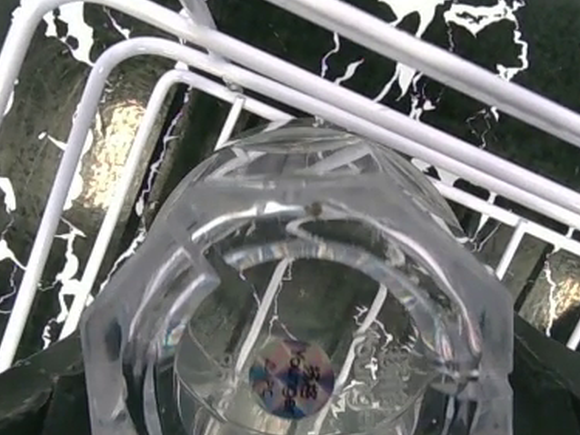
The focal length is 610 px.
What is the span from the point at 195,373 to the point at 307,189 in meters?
0.03

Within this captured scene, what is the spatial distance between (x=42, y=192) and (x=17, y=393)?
0.386 ft

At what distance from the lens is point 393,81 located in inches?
7.22

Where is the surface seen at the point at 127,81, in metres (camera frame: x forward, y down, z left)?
(0.186, -0.041, 0.049)

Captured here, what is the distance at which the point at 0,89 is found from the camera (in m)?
0.11

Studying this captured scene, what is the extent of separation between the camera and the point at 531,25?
0.18 metres

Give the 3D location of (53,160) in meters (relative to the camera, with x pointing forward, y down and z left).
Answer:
(0.192, -0.018, 0.073)

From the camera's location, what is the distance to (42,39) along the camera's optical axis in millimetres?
185

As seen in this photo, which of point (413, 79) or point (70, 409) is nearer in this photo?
point (70, 409)

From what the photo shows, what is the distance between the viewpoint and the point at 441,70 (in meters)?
0.07

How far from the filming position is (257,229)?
3.33 inches

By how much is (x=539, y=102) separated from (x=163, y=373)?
6.2cm

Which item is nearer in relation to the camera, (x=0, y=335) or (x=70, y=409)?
(x=70, y=409)

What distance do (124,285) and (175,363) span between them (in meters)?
0.01

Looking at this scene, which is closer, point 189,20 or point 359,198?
point 359,198

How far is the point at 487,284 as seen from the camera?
0.09 m

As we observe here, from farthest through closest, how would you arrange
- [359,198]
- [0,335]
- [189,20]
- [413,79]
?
[0,335]
[413,79]
[189,20]
[359,198]

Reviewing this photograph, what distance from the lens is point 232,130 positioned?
0.19m

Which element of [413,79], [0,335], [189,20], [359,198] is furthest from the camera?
[0,335]

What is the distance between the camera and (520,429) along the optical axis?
0.104 feet

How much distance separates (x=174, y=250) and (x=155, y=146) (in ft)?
0.36

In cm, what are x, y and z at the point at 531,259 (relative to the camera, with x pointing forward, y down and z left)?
(19.2, 1.4, -7.8)

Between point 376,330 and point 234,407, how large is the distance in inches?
0.91
